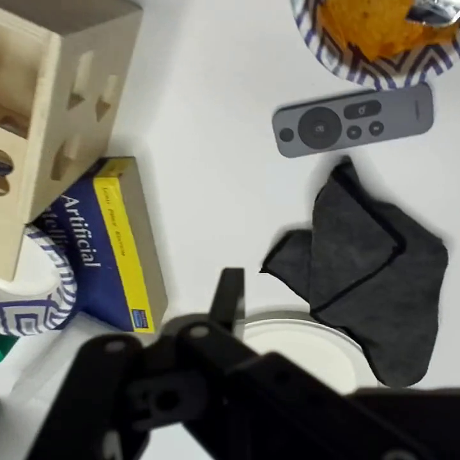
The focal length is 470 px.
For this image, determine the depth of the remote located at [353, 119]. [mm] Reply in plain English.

The distance from the camera to the remote located at [353, 119] is 419mm.

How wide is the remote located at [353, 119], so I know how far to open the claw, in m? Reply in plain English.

A gripper closing on the remote located at [353, 119] needs an opening of about 0.047m.

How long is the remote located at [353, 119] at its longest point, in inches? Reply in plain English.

Measured end to end, the remote located at [353, 119] is approximately 5.6in.

